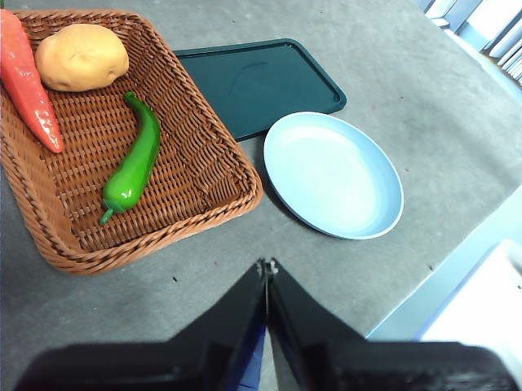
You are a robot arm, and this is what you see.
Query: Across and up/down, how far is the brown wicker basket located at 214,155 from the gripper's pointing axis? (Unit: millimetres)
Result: 55 mm left, 25 mm down
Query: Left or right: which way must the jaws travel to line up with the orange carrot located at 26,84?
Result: Left
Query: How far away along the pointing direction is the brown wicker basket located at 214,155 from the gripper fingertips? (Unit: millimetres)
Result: 263 mm
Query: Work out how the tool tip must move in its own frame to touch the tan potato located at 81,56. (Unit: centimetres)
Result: 18.4 cm left, 7.2 cm up, 27.9 cm forward
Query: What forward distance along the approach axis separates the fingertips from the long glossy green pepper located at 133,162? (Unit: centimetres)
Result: 22.4 cm
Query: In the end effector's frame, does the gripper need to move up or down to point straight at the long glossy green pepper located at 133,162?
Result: Down
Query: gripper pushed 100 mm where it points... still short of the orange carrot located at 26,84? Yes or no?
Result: Yes
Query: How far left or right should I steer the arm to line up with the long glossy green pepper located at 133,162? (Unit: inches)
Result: 5.0 in left
